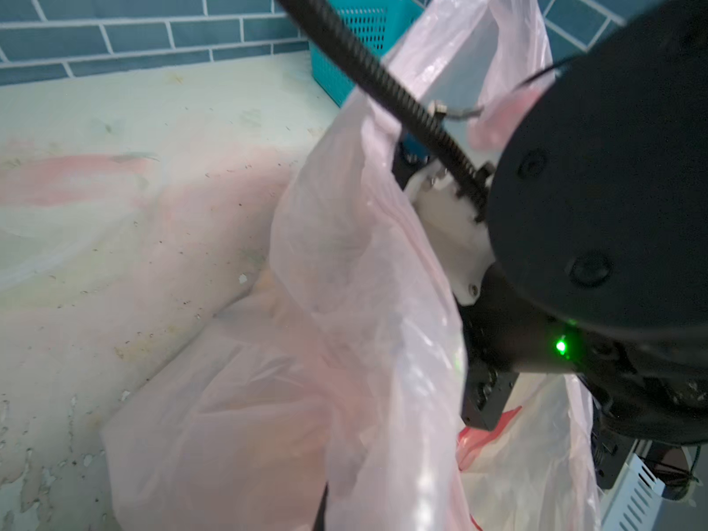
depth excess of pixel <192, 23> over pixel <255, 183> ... 3.8in.
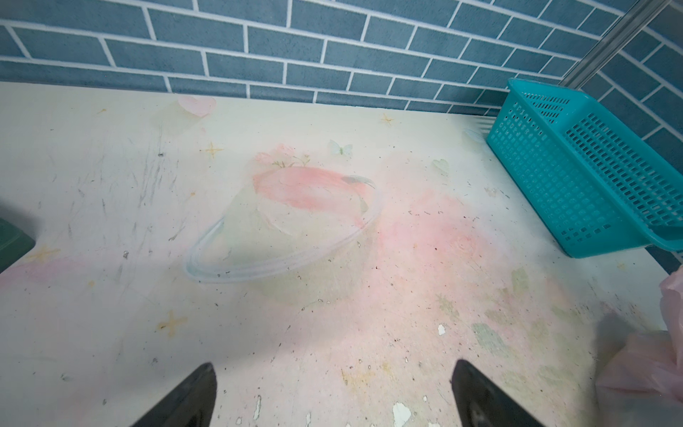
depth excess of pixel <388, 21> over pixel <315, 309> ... 5.1in.
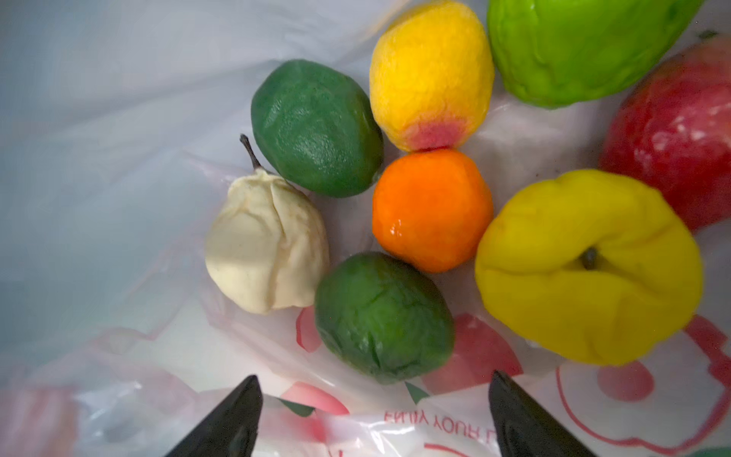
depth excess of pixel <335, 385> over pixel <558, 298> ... 3.6in.
